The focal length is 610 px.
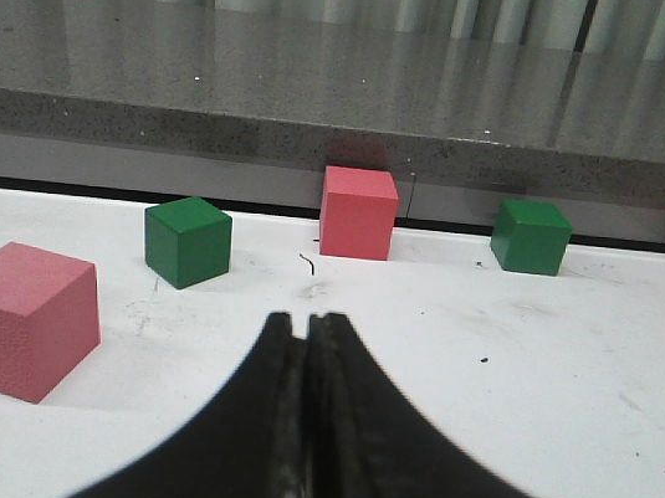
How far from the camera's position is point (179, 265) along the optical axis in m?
0.444

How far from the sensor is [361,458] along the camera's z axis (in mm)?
73

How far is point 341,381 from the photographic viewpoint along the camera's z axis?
0.310 feet

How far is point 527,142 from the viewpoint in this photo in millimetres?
573

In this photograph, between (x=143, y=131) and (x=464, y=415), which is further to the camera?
(x=143, y=131)

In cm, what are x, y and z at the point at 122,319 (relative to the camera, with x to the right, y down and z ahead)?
(-14.3, 4.8, 41.5)

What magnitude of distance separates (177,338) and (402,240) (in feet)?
0.811

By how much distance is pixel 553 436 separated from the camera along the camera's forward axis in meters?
0.374

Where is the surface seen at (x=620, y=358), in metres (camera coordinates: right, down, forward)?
(0.207, 0.078, 0.454)

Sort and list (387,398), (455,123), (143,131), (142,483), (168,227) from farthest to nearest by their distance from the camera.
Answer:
(455,123), (143,131), (168,227), (387,398), (142,483)

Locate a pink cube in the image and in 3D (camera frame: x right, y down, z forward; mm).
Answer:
(359, 211), at (23, -31, 508)

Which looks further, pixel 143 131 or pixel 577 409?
pixel 143 131

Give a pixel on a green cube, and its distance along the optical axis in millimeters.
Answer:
(531, 237), 530 millimeters

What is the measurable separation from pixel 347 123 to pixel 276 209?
0.108 metres

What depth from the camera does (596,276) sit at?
0.560 metres

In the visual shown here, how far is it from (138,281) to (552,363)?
0.305 m

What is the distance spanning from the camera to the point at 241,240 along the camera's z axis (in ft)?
1.750

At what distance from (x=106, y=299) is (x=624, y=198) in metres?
0.471

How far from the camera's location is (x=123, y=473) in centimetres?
6.5
